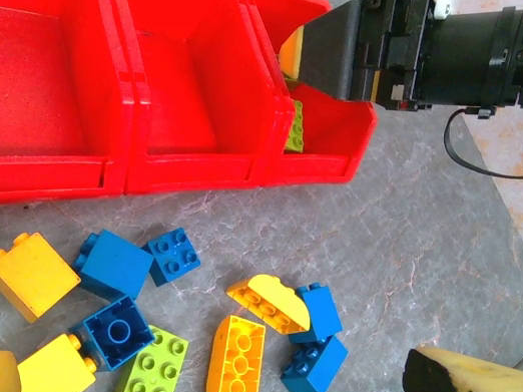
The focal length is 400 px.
Q: Is the gripper's horizontal pixel coordinate smaller or larger than the blue brick seen at (112, 264)'s, when x is measured from the right edge of the camera image?
(A) smaller (B) larger
A: A
Q: For 'the gripper does not have the blue brick seen at (112, 264) on its ___ side' to be inaccurate in the camera view, which word goes in the blank, left or right?
(A) left (B) right
A: A
Q: Suppose the image is rotated 180 degrees. Which of the blue brick seen at (112, 264) or the flat orange brick seen at (235, 363) would end up nearer the bottom edge?
(A) the flat orange brick (B) the blue brick
A: B
